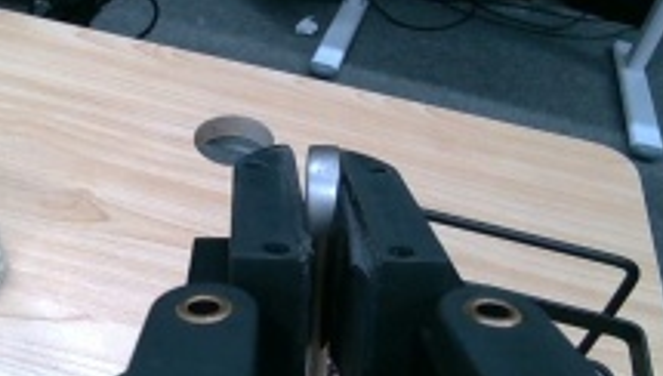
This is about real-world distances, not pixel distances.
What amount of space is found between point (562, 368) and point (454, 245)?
1.032 ft

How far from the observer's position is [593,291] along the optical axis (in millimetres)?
367

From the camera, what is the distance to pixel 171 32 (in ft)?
5.41

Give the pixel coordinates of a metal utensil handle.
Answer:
[322, 180]

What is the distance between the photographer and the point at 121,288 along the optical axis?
320mm

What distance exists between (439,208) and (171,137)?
0.548ft

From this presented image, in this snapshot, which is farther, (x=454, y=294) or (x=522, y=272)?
(x=522, y=272)

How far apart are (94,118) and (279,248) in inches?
14.24

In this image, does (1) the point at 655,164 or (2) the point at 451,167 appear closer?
(2) the point at 451,167

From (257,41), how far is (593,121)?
82.0cm

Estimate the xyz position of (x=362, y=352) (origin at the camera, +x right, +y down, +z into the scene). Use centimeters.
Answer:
(0.4, 2.0, 8.2)

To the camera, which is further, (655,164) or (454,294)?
(655,164)

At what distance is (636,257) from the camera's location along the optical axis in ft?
1.28

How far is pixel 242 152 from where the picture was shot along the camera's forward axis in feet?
1.33

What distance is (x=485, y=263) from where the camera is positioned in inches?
14.58

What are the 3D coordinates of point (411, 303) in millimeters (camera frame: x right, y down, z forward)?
(9, 13, 80)

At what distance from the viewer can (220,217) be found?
365 mm

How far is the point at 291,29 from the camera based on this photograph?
1.75 meters
